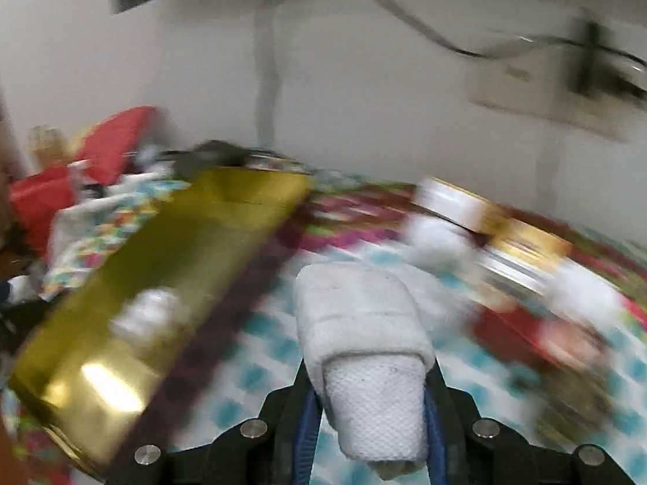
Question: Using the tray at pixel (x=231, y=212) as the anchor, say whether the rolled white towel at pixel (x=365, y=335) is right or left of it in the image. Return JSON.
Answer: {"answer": "right"}

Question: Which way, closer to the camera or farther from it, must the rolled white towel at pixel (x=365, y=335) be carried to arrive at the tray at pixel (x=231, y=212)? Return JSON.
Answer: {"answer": "farther"}

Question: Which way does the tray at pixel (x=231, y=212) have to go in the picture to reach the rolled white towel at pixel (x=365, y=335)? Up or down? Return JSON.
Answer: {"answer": "down"}

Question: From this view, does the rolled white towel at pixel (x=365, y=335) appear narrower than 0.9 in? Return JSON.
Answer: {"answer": false}

